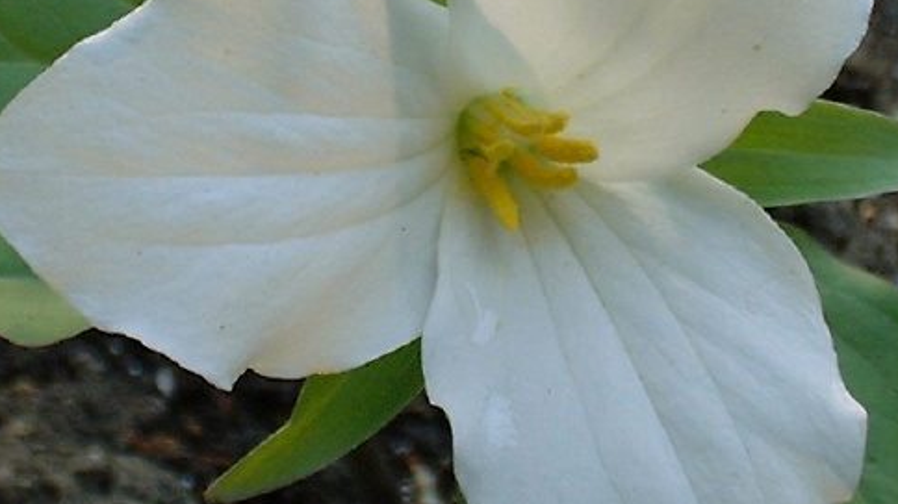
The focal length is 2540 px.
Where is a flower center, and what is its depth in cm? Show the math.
Position in the image: (516, 151)
Endpoints: (459, 128), (576, 173)
Size in the image = √((576 − 459)² + (173 − 128)²) = 125 px
Actual size ≈ 1.2 cm
Distance = focal length × actual size / size in the image = 2540 × 1.2 / 125 = 24.4 cm
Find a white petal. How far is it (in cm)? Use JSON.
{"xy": [236, 167], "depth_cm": 21.2}
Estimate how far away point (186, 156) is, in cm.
20.9
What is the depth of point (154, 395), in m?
0.31
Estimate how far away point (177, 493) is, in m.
0.30
